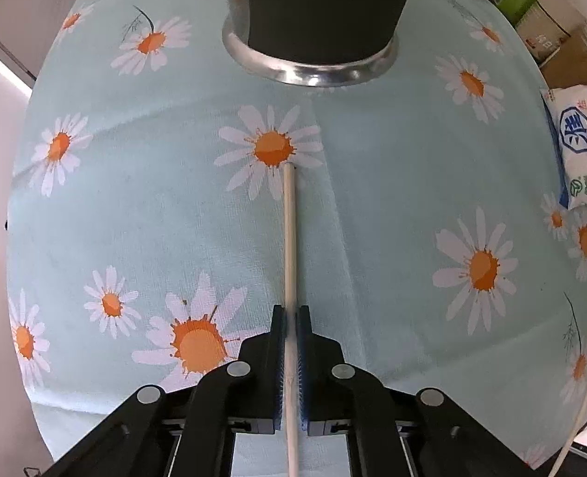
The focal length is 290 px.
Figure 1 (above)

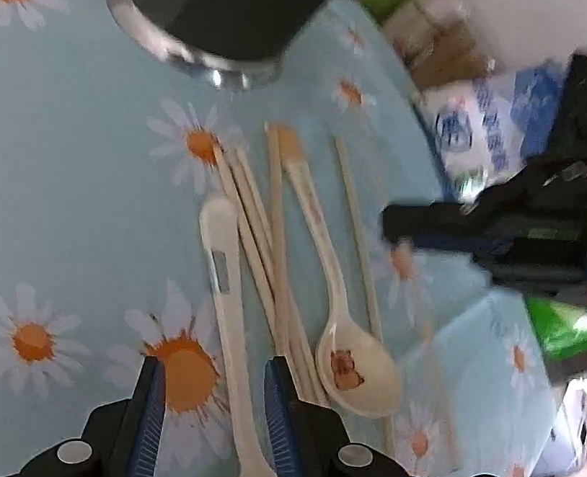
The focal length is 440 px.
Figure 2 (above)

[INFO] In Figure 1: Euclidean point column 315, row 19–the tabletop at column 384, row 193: 0.093m
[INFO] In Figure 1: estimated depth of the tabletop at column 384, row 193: 0.135m
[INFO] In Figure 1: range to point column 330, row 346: 0.091m
